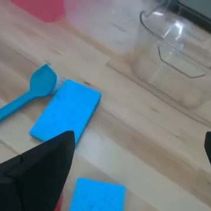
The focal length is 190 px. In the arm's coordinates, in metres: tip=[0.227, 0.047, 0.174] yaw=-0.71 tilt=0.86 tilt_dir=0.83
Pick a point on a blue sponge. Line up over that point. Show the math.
Blue sponge: pixel (66, 110)
Where the gripper would land: (124, 182)
Error right in the picture ≈ -0.094 m
Error up in the picture ≈ 0.103 m
Picture right, in the arm's axes = (cos(yaw), sin(yaw)) = (cos(-0.71), sin(-0.71)) = (0.758, -0.652)
Picture up, in the arm's axes = (-sin(yaw), cos(yaw)) = (0.652, 0.758)
Move = error right * picture right + error up * picture up = -0.094 * (0.758, -0.652) + 0.103 * (0.652, 0.758) = (-0.004, 0.139) m
Goal = tip + move = (0.227, 0.047) + (-0.004, 0.139) = (0.223, 0.186) m
Length of the move = sqrt((-0.004)^2 + 0.139^2) = 0.139 m
Lined up already (within 0.02 m)? 0.139 >= 0.02, so no
